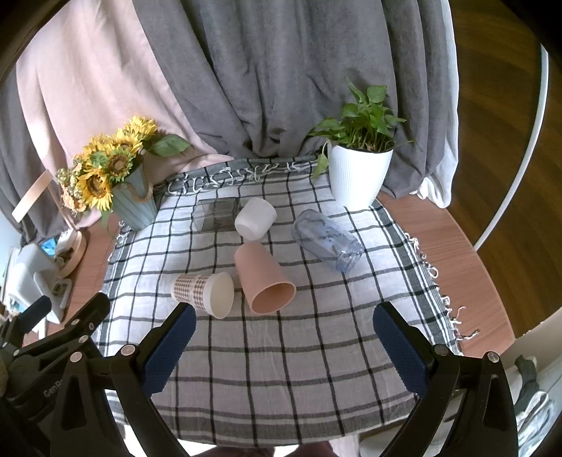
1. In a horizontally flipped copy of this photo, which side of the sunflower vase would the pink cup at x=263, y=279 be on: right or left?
left
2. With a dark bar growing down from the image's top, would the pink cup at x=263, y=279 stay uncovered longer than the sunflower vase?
yes
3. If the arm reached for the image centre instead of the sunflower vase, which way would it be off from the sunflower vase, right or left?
right
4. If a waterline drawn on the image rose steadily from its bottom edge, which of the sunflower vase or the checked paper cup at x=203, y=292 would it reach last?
the sunflower vase
